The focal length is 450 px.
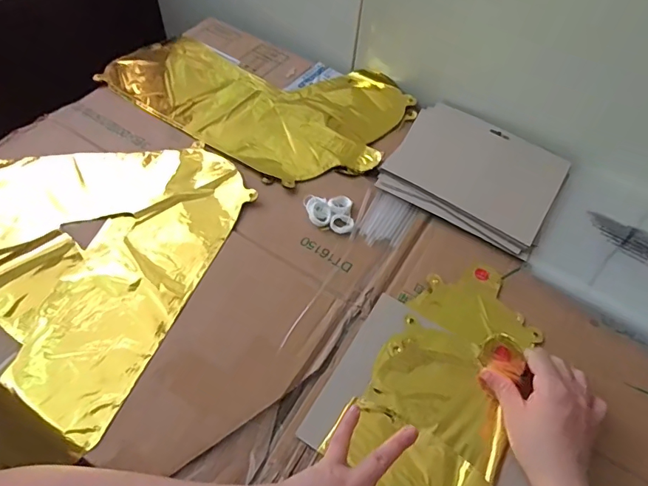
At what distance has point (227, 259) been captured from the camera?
0.49m

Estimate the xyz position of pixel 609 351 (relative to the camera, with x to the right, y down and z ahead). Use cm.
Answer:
(29.1, 11.0, 46.8)

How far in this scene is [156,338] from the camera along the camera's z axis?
43.4 cm

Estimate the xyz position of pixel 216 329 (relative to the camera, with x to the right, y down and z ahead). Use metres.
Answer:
(-0.104, 0.084, 0.439)

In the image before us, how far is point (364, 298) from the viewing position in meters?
0.47

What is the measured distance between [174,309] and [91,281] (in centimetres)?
9.0

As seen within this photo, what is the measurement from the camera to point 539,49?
0.64 metres

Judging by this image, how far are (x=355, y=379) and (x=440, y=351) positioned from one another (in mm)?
89

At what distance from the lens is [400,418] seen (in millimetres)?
411

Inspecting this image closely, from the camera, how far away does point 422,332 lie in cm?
45.1

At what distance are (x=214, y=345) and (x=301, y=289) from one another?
0.340 ft

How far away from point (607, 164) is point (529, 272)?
0.25m

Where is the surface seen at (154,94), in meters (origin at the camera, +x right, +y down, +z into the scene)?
(-0.241, -0.210, 0.638)

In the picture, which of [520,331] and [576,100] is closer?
[520,331]

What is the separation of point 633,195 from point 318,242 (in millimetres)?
451

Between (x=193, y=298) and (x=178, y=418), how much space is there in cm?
11.5

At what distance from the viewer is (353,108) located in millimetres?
647

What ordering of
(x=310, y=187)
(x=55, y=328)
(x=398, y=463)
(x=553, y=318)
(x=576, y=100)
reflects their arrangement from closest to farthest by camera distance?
1. (x=398, y=463)
2. (x=55, y=328)
3. (x=553, y=318)
4. (x=310, y=187)
5. (x=576, y=100)

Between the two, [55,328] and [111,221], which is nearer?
[55,328]

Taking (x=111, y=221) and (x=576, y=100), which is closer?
(x=111, y=221)

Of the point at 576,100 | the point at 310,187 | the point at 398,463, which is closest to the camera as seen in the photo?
the point at 398,463

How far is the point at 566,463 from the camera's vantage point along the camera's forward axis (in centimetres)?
35.1

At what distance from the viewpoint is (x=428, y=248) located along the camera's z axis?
1.695 feet
